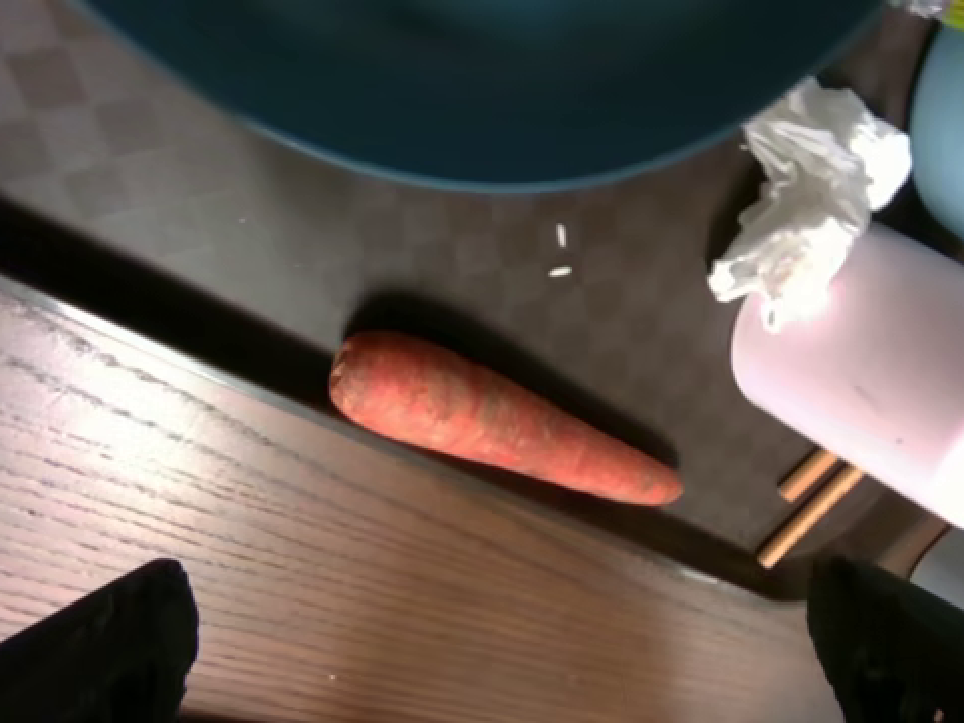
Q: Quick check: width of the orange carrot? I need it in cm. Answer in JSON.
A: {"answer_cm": 2.4}
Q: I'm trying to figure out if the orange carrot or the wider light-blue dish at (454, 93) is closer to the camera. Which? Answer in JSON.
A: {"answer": "wider light-blue dish"}
